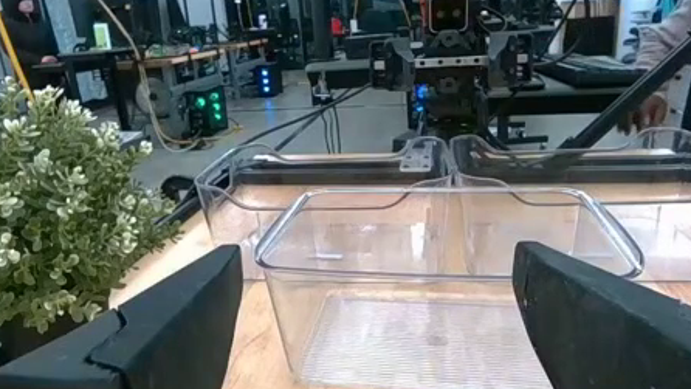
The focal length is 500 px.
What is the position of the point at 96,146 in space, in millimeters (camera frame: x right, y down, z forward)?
(-169, -33, 334)

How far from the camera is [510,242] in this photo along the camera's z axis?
481 mm

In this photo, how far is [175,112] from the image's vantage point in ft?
16.42

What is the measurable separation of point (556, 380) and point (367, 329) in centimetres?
33.5

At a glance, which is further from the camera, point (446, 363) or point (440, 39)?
point (440, 39)

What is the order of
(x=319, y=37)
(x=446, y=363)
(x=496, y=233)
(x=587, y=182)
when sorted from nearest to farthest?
(x=446, y=363), (x=496, y=233), (x=587, y=182), (x=319, y=37)

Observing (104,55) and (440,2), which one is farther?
(104,55)

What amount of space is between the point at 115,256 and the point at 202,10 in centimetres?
525.0

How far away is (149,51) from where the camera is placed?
479.7 cm

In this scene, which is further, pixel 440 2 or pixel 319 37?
pixel 319 37

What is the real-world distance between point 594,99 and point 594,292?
3.732ft

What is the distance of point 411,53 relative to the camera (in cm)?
53.8

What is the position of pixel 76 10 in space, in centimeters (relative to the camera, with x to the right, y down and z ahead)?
(-241.1, -165.2, 432.9)

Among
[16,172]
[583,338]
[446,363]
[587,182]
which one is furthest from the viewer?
[587,182]

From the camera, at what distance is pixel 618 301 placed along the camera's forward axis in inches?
3.00

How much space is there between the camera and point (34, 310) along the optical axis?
0.969ft

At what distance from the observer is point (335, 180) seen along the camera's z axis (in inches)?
31.32

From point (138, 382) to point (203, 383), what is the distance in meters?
0.02

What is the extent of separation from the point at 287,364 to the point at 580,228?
0.26 metres

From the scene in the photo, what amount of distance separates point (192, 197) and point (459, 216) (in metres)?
0.39

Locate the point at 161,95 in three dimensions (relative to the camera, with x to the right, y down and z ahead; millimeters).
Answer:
(-1851, -999, 4952)

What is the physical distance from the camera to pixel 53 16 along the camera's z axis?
4.52 meters

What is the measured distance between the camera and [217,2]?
499.6 cm
